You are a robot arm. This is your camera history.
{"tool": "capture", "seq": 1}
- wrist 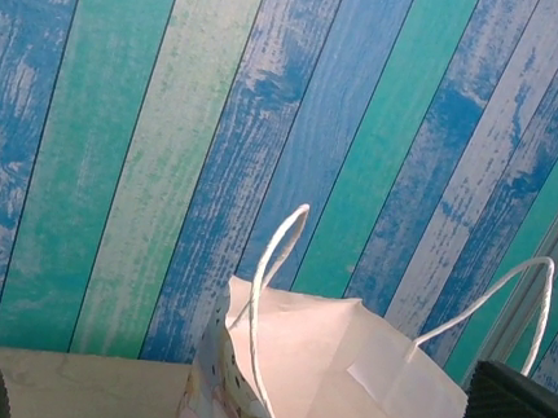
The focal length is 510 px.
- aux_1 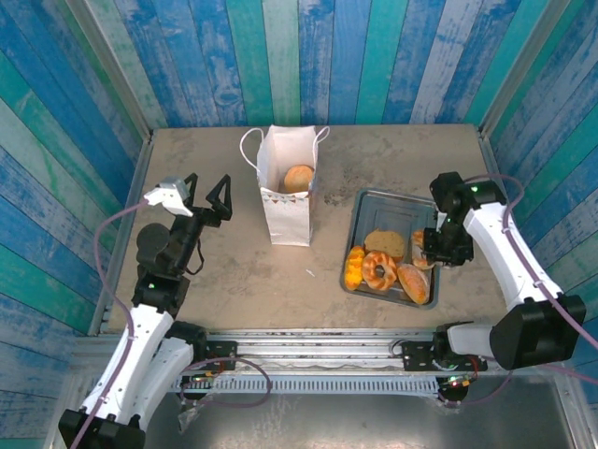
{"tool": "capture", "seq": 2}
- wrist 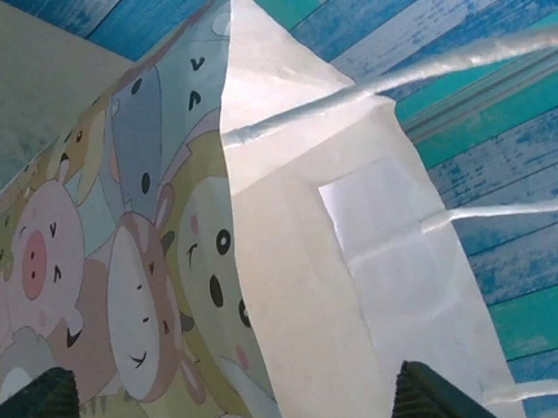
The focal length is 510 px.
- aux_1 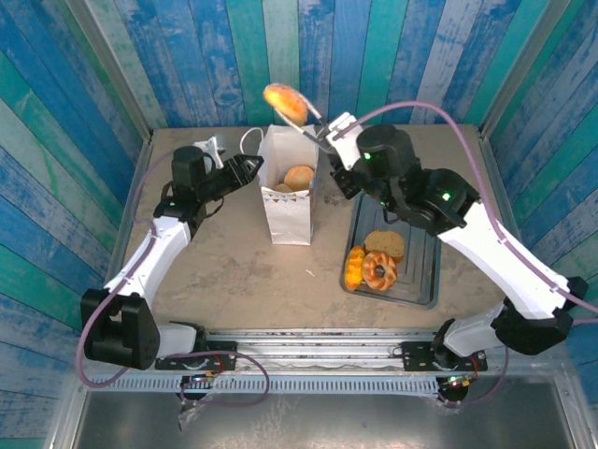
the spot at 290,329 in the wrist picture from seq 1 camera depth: 38cm
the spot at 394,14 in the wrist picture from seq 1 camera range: 65cm
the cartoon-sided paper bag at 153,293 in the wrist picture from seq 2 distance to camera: 14cm
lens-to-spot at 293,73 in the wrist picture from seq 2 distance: 20cm
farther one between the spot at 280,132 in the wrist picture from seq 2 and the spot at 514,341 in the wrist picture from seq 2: the spot at 514,341 in the wrist picture from seq 2
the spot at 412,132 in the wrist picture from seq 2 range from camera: 89cm
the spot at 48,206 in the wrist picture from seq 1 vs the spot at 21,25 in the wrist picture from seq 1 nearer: the spot at 21,25 in the wrist picture from seq 1
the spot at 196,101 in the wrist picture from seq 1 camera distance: 59cm
